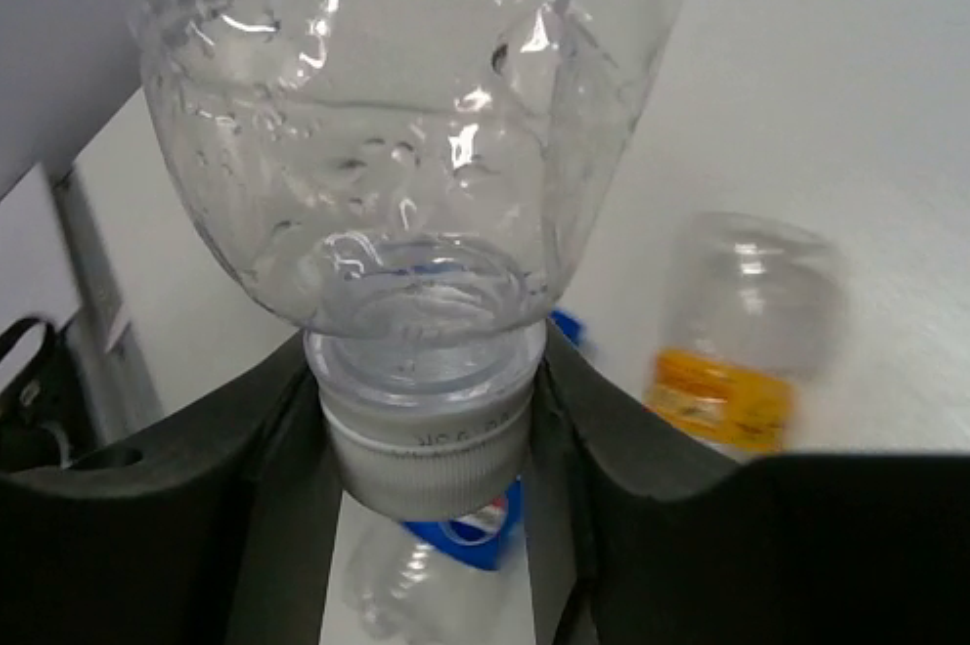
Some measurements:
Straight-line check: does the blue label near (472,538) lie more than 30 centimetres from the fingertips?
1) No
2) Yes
1) No

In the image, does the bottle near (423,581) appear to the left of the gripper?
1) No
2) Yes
2) Yes

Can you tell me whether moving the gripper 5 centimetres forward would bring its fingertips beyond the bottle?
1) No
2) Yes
2) Yes

